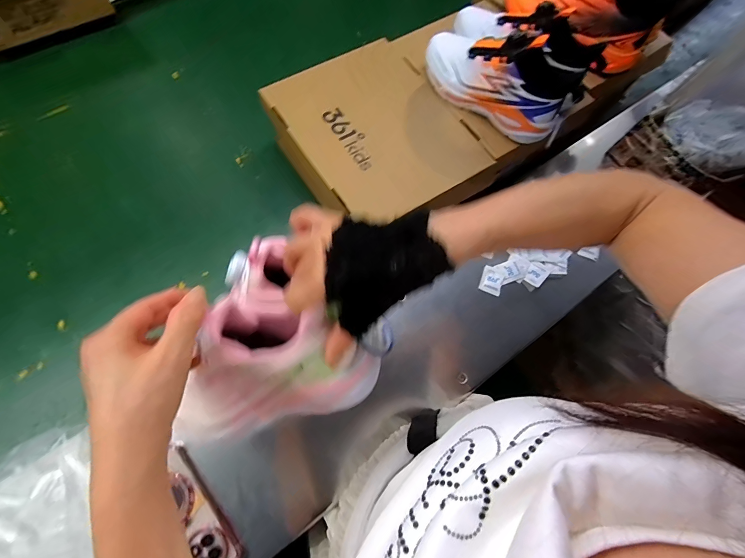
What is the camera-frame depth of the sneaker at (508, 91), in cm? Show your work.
Opposite edges: (425, 51), (573, 105)
Physical span across the view ≈ 24.6 cm
Span in the image = √((573 − 425)² + (105 − 51)²) = 158 px
Focal length ≈ 350 px
Depth = focal length × physical span / span in the image = 350 × 24.6 / 158 = 54.5 cm
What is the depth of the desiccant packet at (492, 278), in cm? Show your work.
Opposite edges: (497, 264), (497, 296)
Physical span across the view ≈ 5.3 cm
Span in the image = 296 − 264 = 32 px
Depth = focal length × physical span / span in the image = 350 × 5.3 / 32 = 58.0 cm
